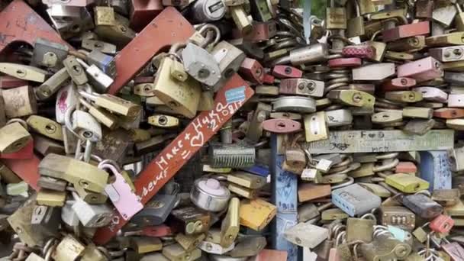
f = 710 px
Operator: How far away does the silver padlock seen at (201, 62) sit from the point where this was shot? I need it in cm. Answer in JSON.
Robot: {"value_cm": 71.4}
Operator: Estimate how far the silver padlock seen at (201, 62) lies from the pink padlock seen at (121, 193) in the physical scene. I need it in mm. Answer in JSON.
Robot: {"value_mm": 156}
